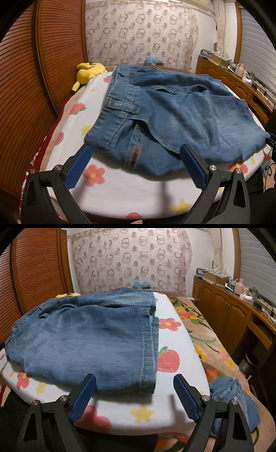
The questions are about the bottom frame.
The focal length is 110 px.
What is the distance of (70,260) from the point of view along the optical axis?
149.4 centimetres

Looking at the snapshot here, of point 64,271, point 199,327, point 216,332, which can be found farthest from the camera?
point 216,332

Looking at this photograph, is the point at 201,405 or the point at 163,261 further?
the point at 163,261

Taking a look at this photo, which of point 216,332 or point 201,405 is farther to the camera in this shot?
point 216,332

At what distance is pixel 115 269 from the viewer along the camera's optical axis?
5.615ft

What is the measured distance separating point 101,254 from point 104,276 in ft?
1.526

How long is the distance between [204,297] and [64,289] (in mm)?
1971

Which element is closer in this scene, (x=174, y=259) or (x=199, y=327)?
(x=199, y=327)

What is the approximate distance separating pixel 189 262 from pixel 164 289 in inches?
28.93

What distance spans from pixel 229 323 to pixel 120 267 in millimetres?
1871

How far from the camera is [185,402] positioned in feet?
0.261

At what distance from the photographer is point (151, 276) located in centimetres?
178.2

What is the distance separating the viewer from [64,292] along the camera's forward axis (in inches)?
42.86

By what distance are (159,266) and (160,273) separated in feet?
0.423

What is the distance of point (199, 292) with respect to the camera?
1.613m

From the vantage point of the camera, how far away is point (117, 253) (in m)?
1.505

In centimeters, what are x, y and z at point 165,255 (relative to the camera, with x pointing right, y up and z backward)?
(48.6, 145.0, -147.5)

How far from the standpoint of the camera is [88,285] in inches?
75.11

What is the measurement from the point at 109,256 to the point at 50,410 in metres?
2.184

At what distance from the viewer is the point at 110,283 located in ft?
6.203

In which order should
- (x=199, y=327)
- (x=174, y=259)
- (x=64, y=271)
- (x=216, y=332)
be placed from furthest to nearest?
(x=174, y=259) > (x=216, y=332) > (x=64, y=271) > (x=199, y=327)

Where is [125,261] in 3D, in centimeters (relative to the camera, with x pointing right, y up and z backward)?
(-20.3, 137.7, -162.1)

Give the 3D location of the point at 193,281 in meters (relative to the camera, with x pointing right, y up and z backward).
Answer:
(1.054, 1.113, -1.710)
